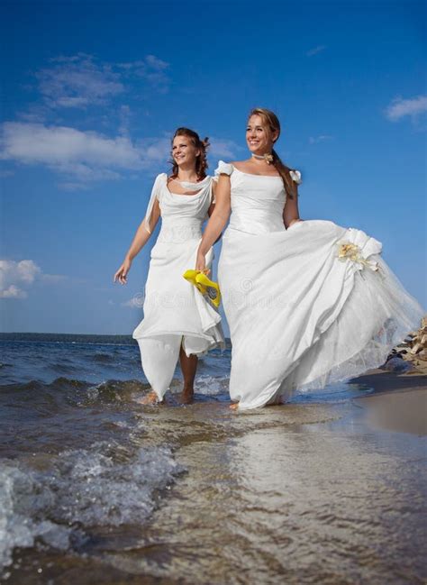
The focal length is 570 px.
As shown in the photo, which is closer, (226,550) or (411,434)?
(226,550)

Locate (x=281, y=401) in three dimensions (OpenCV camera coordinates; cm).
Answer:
(60, 96, 500)

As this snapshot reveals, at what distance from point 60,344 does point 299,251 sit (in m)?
21.1

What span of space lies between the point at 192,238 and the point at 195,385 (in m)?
2.86

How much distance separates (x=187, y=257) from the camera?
5.47 metres

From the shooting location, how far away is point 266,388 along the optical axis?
4.68 meters

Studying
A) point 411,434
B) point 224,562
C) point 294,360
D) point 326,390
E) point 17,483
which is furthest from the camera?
point 326,390

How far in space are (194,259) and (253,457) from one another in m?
2.95

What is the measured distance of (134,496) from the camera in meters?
2.09

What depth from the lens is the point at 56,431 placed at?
362 centimetres

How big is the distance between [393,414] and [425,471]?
5.47ft

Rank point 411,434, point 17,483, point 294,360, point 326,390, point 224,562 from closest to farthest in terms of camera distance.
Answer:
point 224,562 → point 17,483 → point 411,434 → point 294,360 → point 326,390

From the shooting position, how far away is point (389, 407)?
14.3 ft

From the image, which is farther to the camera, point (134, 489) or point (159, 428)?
point (159, 428)

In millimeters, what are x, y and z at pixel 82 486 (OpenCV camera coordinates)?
(-503, 743, 2182)

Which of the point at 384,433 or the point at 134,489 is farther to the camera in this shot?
the point at 384,433

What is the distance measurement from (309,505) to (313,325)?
2731mm

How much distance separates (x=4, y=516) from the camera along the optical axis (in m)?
1.80

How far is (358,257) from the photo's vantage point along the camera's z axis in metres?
4.90

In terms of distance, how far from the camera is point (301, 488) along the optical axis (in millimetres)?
2211

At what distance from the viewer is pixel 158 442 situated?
3164mm

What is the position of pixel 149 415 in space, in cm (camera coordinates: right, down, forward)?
(-50, 96, 445)

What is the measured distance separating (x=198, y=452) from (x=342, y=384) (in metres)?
4.27
